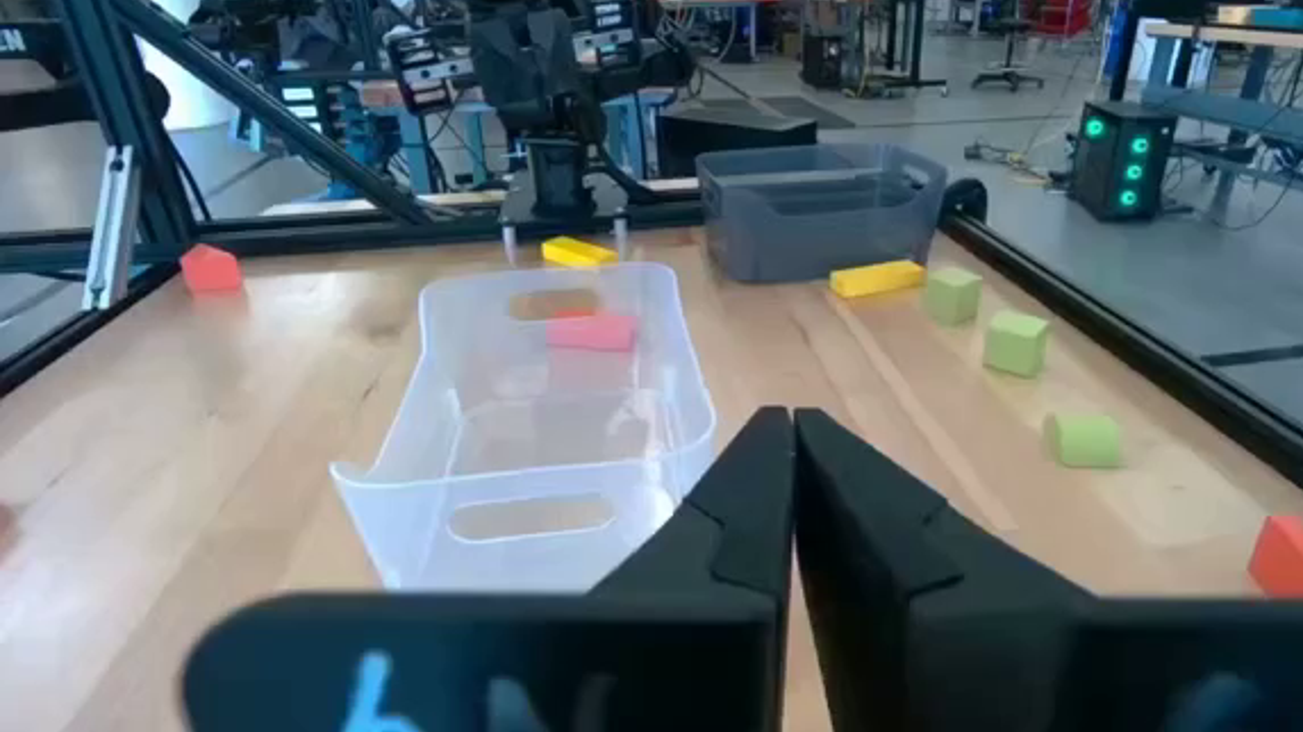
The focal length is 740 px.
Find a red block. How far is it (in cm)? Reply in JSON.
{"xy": [210, 267], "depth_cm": 62.5}
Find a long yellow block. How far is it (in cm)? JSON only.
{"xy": [897, 276], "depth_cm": 60.4}
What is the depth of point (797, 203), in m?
0.73
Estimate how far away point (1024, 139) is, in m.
3.70
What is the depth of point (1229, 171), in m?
3.19
